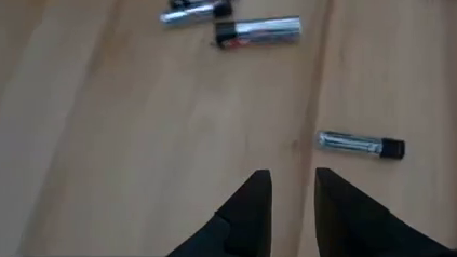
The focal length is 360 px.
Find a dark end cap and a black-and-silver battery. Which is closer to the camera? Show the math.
Dark end cap: pixel (392, 146), depth ≈ 17.8 cm
Black-and-silver battery: pixel (272, 30), depth ≈ 20.1 cm
Depths: 17.8 < 20.1
Closer: dark end cap
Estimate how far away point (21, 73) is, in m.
0.212
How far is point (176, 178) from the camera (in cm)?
18.5
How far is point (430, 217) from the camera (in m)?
0.171
